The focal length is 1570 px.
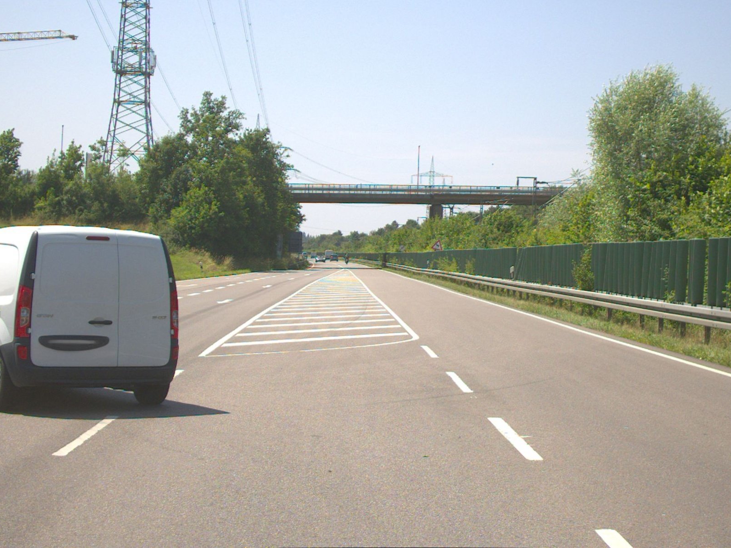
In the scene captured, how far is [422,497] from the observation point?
9.91m

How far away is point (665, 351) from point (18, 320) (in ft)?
44.9

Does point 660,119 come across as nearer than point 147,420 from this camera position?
No

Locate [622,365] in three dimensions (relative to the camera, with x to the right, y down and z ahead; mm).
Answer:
(3657, 1293, 22246)

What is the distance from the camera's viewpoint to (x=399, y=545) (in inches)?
325

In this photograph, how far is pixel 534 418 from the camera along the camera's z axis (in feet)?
48.3

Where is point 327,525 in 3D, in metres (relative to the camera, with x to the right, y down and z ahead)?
(-0.21, 1.42, 8.89)

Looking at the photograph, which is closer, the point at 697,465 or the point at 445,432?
the point at 697,465

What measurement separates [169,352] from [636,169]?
112ft

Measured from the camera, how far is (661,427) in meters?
14.3

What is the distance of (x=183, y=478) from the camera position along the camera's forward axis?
34.6ft

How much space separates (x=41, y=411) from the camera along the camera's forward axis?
15029mm

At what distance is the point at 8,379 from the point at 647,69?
3747 centimetres

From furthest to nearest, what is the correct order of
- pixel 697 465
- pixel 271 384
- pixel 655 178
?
pixel 655 178 > pixel 271 384 > pixel 697 465

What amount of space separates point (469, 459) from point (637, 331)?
20.0 metres

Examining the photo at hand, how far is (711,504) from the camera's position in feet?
31.4

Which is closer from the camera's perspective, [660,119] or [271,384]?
[271,384]

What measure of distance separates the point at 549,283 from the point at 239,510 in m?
40.2

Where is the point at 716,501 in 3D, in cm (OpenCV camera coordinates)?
(222, 143, 987)

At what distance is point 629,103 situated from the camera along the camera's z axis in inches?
1889

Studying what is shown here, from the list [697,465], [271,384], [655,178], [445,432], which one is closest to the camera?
[697,465]

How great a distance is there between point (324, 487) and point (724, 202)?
30.3 meters

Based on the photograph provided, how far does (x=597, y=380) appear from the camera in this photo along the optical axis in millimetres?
19531
